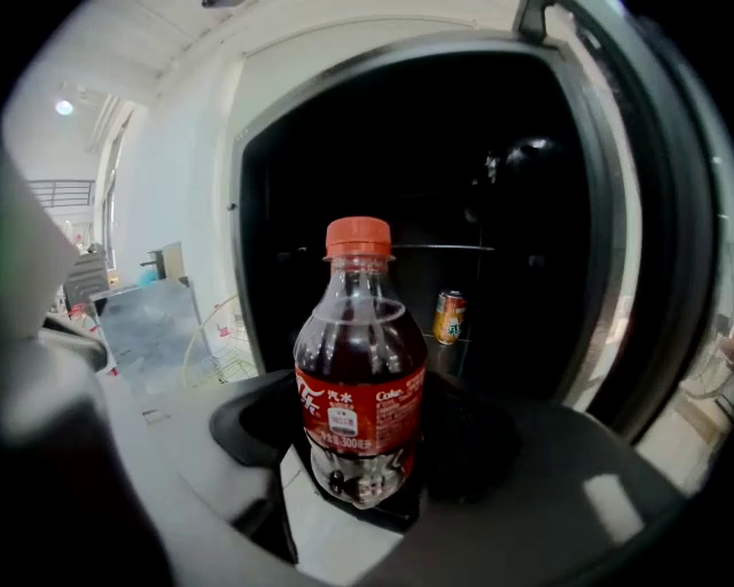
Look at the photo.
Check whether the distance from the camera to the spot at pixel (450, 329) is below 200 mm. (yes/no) No
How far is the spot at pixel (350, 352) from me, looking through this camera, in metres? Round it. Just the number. 0.06
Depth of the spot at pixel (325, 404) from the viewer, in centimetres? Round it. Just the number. 6
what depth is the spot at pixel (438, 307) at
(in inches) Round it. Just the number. 14
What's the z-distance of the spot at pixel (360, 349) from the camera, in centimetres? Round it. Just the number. 6
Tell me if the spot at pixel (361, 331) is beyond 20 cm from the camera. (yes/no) No
